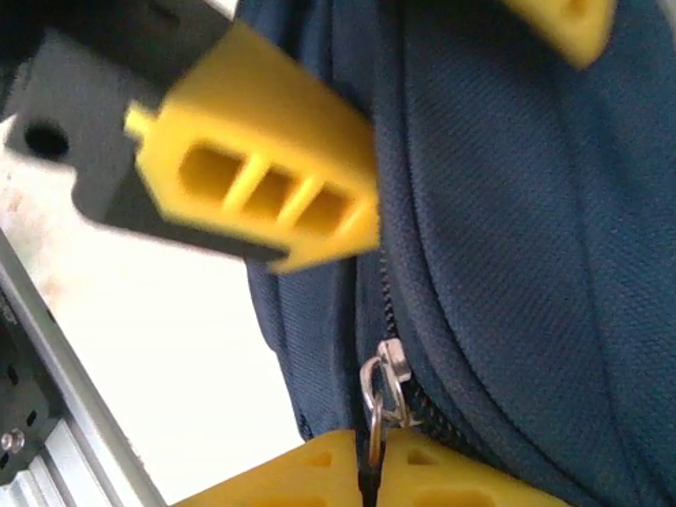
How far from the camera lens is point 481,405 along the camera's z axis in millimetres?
72

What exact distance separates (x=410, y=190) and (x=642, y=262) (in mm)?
37

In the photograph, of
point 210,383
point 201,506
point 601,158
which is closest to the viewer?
point 201,506

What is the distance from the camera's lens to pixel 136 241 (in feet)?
1.037

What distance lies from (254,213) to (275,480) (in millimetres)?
44

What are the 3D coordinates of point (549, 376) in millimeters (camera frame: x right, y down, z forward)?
(30, 17, 75)

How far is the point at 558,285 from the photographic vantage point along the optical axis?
8.0 cm

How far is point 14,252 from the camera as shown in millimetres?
381

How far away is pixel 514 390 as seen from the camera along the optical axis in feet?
0.237

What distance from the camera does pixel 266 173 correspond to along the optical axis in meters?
0.097

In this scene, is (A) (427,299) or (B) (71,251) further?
(B) (71,251)

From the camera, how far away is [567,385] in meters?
0.075

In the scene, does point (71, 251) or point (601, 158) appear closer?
point (601, 158)

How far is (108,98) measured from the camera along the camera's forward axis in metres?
0.077

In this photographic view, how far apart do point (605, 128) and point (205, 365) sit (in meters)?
0.231

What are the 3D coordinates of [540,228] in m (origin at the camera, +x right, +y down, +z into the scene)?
(0.032, -0.004, 0.083)

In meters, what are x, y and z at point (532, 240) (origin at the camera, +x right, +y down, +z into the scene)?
(0.030, -0.002, 0.082)

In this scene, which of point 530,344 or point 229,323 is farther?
point 229,323

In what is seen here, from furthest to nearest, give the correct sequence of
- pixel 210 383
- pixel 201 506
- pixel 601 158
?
pixel 210 383 > pixel 601 158 > pixel 201 506

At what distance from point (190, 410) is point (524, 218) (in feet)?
0.772

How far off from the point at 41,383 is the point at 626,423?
342mm

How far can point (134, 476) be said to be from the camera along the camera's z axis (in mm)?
287

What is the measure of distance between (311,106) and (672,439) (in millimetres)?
79
